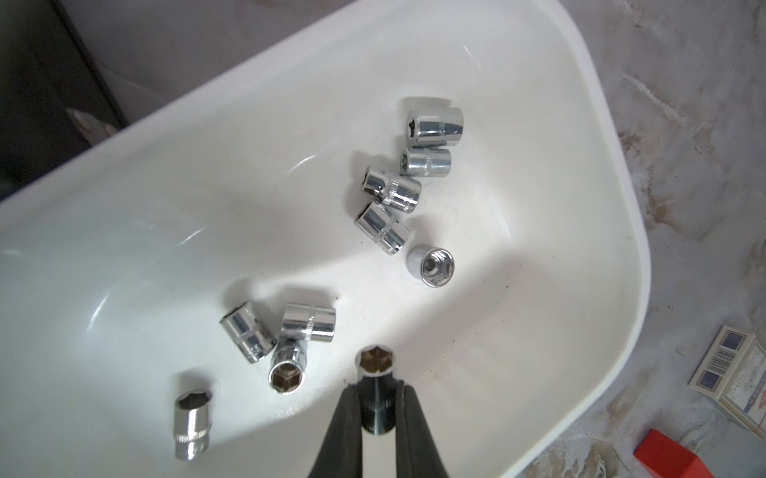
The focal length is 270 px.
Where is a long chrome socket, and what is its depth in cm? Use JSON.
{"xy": [395, 190], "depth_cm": 13.0}
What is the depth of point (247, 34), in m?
0.121
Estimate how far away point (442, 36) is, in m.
0.099
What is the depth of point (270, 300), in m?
0.135
